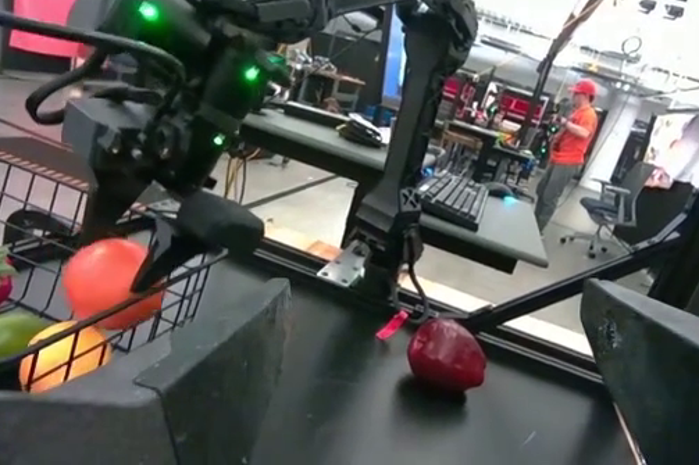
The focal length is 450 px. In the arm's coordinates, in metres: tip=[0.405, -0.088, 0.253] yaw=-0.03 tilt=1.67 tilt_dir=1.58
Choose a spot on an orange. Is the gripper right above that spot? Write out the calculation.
Orange: at (103, 265)
Where the gripper would land: below the image
Gap right in the image ≈ -0.204 m
Gap up in the image ≈ 0.226 m
Image right, in the arm's axes = (cos(yaw), sin(yaw)) = (cos(-0.03), sin(-0.03)) = (1.000, -0.030)
Image up, in the arm's axes = (-sin(yaw), cos(yaw)) = (0.030, 1.000)
Move = gap right × image right + gap up × image up = -0.204 × (1.000, -0.030) + 0.226 × (0.030, 1.000) = (-0.197, 0.232) m
New position = tip + move = (0.405, -0.088) + (-0.197, 0.232) = (0.208, 0.144) m
Distance to move = √((-0.197)² + 0.232²) = 0.304 m
Lined up (within 0.02 m)? 0.304 ≥ 0.02, so no
